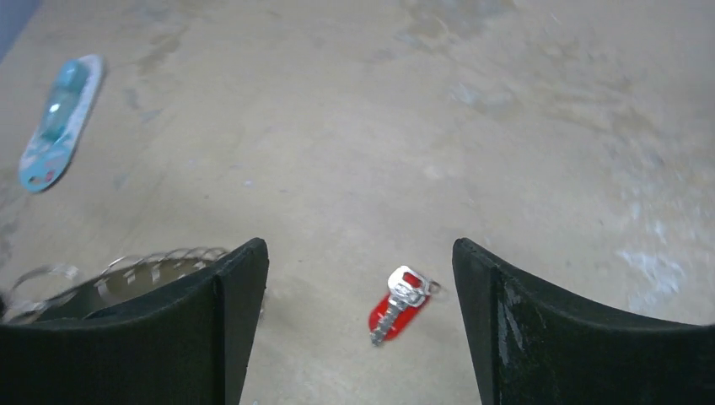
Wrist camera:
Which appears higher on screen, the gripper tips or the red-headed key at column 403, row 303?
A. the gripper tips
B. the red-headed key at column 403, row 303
A. the gripper tips

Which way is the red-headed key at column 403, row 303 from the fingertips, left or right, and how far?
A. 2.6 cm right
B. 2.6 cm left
A. 2.6 cm right

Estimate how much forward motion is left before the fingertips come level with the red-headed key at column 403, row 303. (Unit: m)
0.017 m

